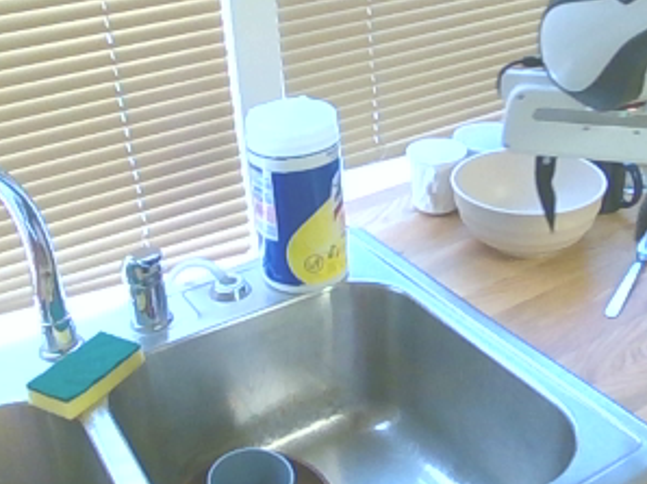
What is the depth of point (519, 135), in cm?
80.8
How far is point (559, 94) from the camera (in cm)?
77.4
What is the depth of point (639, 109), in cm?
76.2
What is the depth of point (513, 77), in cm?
79.2
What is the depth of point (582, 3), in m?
0.587
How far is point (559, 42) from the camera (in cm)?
60.8
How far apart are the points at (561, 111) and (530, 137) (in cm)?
3.9
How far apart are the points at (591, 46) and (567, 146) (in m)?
0.229
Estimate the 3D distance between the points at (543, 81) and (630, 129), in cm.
8.9
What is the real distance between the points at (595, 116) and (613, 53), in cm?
21.4
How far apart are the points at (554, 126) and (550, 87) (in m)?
0.040
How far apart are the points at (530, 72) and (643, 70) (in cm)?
21.1
